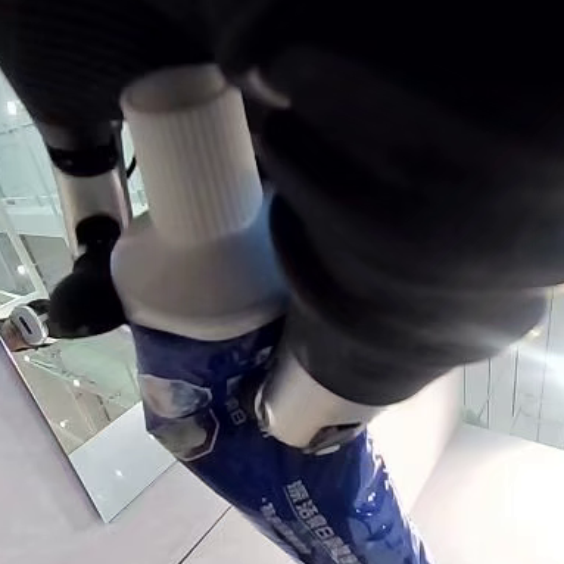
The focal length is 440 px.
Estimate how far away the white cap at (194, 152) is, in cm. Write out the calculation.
Real size ≈ 3.0 cm
Edges: (173, 69), (216, 235)
Size in the image = √((216 − 173)² + (235 − 69)²) = 171 px
Distance = focal length × real size / size in the image = 440 × 3.0 / 171 = 7.7 cm
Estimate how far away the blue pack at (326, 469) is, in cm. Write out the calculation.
Real size ≈ 3.9 cm
Edges: (255, 524), (369, 437)
Size in the image = √((369 − 255)² + (524 − 437)²) = 143 px
Distance = focal length × real size / size in the image = 440 × 3.9 / 143 = 12.0 cm
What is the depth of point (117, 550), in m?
0.73
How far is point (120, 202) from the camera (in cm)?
11.7
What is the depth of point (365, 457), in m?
0.12
